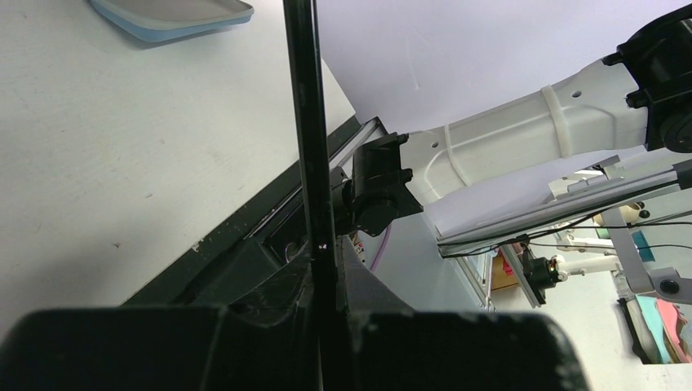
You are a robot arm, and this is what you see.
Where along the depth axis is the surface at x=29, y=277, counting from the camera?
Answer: Somewhere near 0.223 meters.
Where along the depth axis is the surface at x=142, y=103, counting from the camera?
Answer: Somewhere near 0.325 meters.
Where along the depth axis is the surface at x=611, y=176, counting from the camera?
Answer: Somewhere near 0.605 meters.
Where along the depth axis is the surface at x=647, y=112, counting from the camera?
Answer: Somewhere near 0.259 meters.
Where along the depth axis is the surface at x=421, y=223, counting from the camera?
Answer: Somewhere near 0.703 meters.
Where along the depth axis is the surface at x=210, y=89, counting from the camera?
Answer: Somewhere near 0.394 meters.
